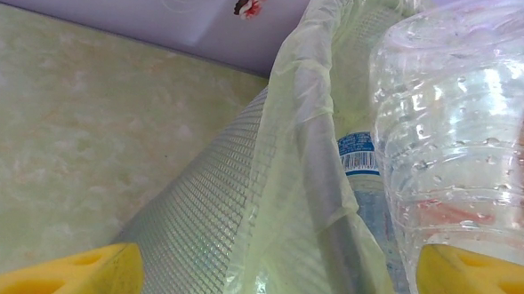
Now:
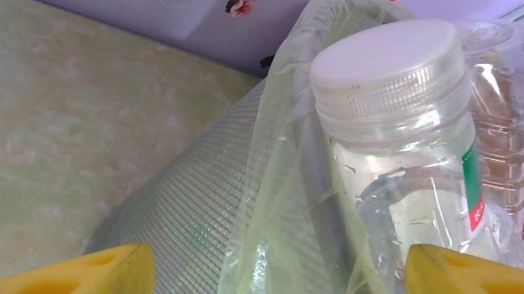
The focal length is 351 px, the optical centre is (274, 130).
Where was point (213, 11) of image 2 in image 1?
[221, 14]
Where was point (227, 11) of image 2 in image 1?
[236, 13]
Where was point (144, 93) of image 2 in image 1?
[154, 103]
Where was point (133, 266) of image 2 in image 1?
on the gripper
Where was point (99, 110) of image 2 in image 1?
[108, 123]
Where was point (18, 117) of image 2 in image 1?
[25, 135]
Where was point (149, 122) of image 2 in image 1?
[160, 132]
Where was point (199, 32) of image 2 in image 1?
[209, 37]
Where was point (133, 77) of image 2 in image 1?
[142, 87]
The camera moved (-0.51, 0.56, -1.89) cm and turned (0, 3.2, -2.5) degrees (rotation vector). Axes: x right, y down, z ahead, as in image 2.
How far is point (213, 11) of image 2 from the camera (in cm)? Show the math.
Same point in image 1: (221, 14)
Lens distortion: small
Corrected for the turn = (221, 14) rotated by (0, -3.2, 2.5) degrees = (206, 10)
Parallax in x = 206 - 213 = -7 px, too small to triangulate
Depth by eye ~ 46.2 cm
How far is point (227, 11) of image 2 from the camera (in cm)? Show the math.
Same point in image 1: (236, 13)
Lens distortion: small
Corrected for the turn = (236, 13) rotated by (0, -3.2, 2.5) degrees = (221, 10)
Parallax in x = 221 - 227 = -6 px, too small to triangulate
Depth by eye ~ 46.8 cm
